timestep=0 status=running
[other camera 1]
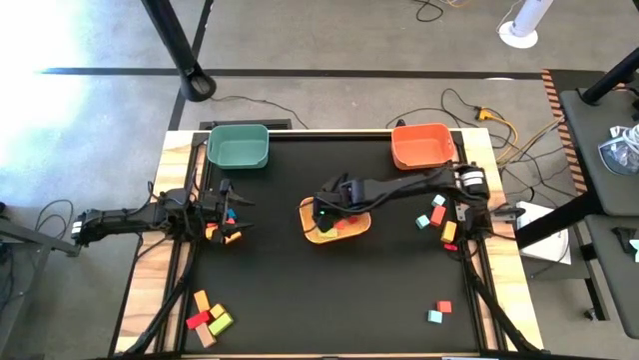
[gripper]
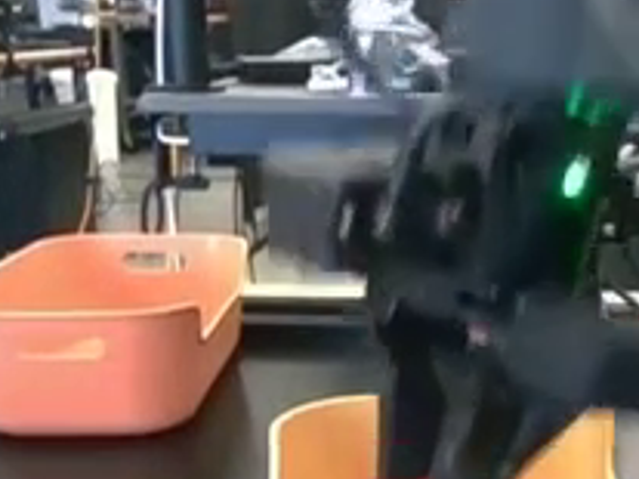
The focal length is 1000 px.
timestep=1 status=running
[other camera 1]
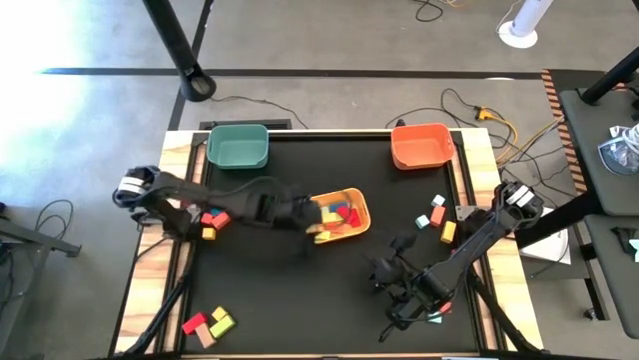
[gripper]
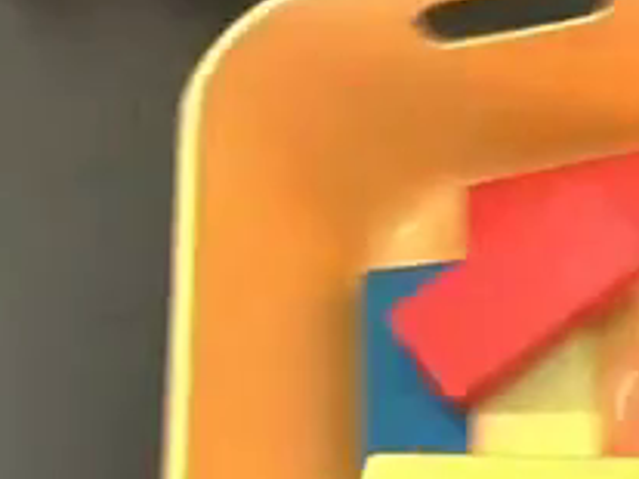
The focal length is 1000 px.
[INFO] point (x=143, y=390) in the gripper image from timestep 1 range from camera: 0.311 m
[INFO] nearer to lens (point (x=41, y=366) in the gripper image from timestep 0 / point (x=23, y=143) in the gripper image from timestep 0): point (x=41, y=366) in the gripper image from timestep 0
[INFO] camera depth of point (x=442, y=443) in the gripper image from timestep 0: 0.330 m
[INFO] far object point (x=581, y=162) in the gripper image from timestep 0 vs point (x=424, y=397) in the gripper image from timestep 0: point (x=424, y=397) in the gripper image from timestep 0
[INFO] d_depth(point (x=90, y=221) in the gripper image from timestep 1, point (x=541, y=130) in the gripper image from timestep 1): 0.074 m
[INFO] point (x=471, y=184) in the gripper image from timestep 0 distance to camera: 0.297 m
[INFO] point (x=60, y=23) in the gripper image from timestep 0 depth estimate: 4.801 m
